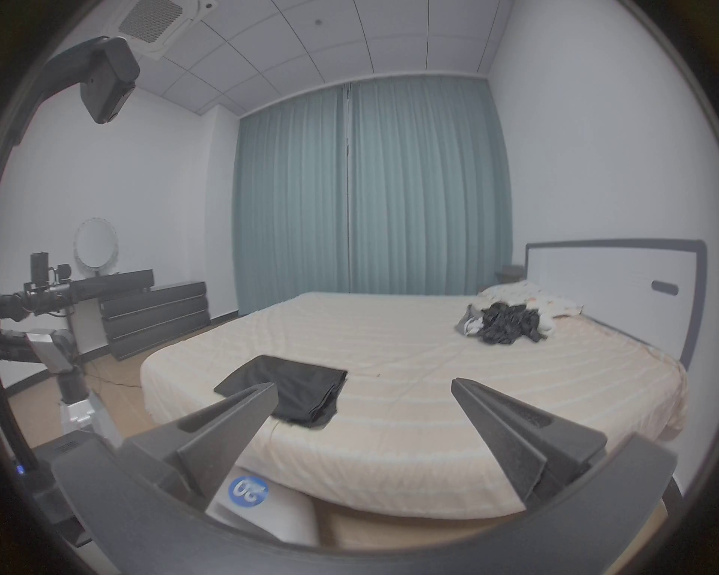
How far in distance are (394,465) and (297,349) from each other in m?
0.512

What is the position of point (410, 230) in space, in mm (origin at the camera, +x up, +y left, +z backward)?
(567, -512, -1832)

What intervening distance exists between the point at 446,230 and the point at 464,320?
125.4cm

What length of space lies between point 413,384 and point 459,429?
176 millimetres

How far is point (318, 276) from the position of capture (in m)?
2.132

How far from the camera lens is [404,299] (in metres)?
1.498

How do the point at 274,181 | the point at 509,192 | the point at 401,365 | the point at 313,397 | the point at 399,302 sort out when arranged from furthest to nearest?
1. the point at 274,181
2. the point at 509,192
3. the point at 399,302
4. the point at 401,365
5. the point at 313,397

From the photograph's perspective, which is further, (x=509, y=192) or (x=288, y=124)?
(x=288, y=124)

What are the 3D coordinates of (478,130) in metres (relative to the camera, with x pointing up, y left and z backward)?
(1.639, -1.248, -1.475)

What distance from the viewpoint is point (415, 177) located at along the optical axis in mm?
1729

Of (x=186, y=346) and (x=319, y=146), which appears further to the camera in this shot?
(x=319, y=146)

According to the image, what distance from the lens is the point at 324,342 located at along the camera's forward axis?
2.435ft

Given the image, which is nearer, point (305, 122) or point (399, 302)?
point (399, 302)

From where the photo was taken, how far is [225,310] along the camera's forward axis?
7.387ft

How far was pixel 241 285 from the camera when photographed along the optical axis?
2418mm

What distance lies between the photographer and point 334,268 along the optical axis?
2074mm

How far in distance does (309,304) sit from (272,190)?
162.5 centimetres

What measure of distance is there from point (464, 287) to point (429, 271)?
0.392 m

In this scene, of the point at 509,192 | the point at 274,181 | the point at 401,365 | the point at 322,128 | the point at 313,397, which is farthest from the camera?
the point at 274,181

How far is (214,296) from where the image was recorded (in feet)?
6.888

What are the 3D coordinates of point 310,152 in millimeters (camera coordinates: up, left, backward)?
(1543, 549, -1905)

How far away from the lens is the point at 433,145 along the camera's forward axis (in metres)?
1.622

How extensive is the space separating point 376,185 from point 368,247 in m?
0.641
